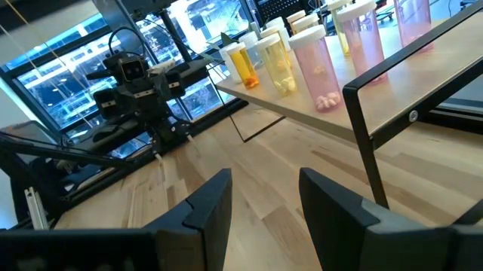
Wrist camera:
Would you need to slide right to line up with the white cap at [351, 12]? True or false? true
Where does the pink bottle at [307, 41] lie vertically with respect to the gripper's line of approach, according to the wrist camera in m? 0.058 meters up
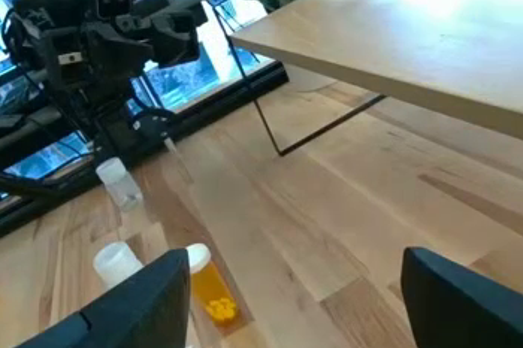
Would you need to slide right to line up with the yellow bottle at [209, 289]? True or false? false
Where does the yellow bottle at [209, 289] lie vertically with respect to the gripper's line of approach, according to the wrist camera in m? 0.133 meters down
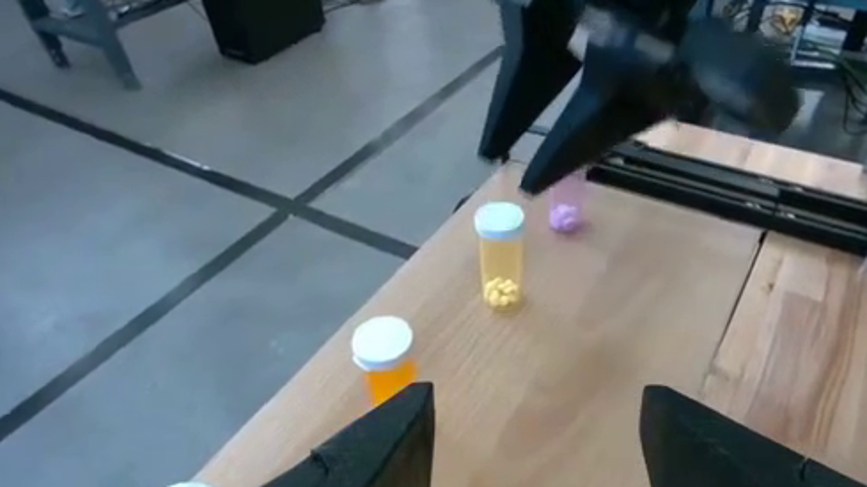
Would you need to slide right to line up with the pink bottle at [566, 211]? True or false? true
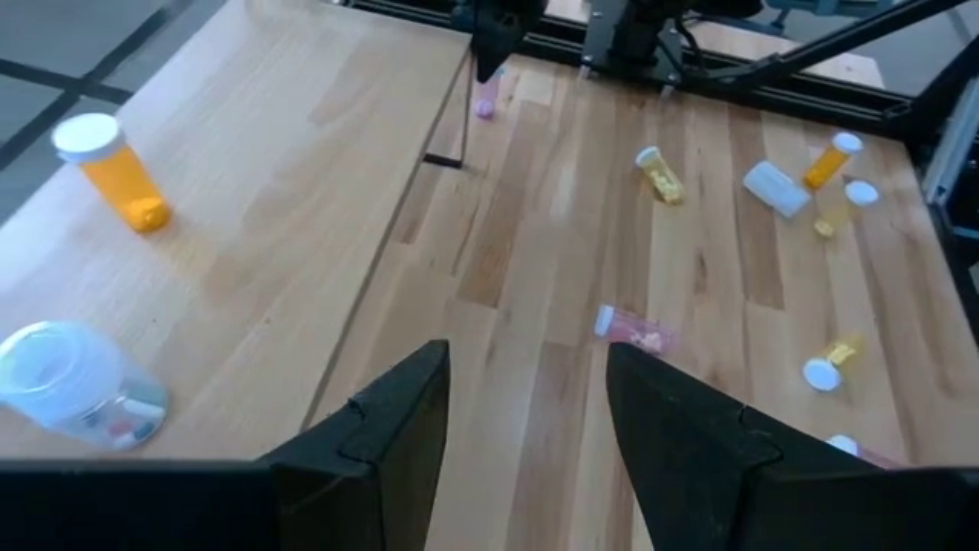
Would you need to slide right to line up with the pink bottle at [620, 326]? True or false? true
